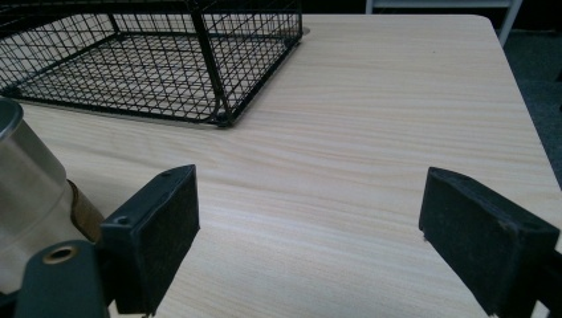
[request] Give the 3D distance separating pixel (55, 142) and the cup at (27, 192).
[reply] Looks like 169 mm.
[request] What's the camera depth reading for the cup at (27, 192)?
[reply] Estimated at 126 mm.
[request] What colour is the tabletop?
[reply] The tabletop is a pale cream wood colour.
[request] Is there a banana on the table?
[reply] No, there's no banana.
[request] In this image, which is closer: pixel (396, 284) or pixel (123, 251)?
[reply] Pixel (123, 251) is the nearer one.
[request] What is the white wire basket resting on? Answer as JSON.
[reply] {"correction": "The wire basket is black, not white", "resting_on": "table"}
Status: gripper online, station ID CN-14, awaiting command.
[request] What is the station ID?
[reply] The station ID is CN-14.
